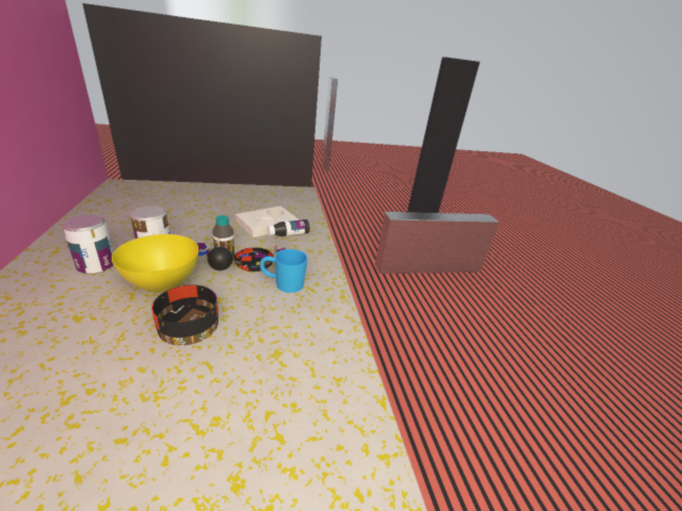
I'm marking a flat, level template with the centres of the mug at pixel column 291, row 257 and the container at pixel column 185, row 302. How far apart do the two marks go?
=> 0.230 m.
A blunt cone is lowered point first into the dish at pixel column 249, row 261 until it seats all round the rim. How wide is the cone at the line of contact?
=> 0.093 m.
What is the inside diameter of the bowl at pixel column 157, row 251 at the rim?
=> 0.156 m.
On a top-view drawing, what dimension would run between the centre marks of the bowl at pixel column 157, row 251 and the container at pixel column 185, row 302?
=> 0.161 m.
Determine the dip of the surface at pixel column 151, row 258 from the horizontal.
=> 57 degrees.
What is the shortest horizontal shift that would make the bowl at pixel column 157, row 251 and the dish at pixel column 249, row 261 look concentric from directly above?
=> 0.207 m.
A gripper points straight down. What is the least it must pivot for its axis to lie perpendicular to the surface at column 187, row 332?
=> 88 degrees.
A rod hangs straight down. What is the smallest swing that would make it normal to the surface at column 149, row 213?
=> 2 degrees.
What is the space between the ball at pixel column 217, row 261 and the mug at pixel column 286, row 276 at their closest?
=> 0.075 m.
